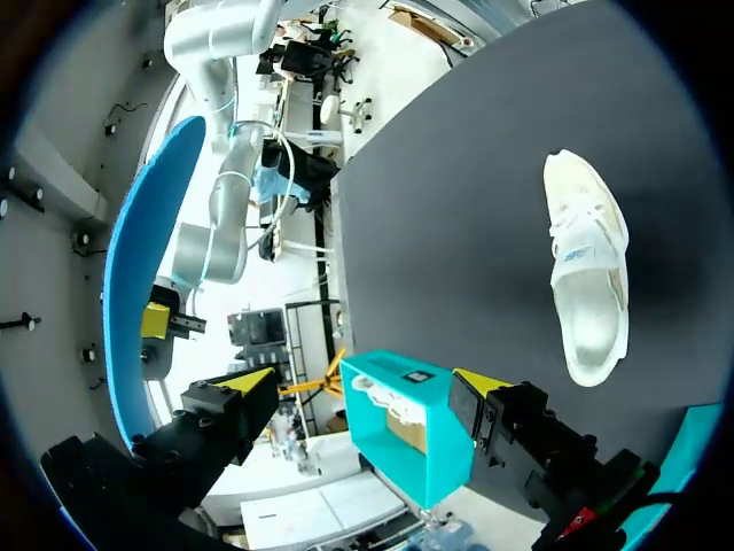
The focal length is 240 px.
In camera coordinates, point x=323, y=268 has a depth of 326 centimeters.
The z-distance from the camera to point x=548, y=223 is 27 centimeters.
The actual distance between point x=373, y=105 and point x=540, y=362 is close to 257 centimeters.
Measured in 3D, the distance from point x=544, y=383 to point x=323, y=268 is 312 centimeters.
Checking point x=415, y=386 against point x=540, y=362, the one with less depth is point x=540, y=362.
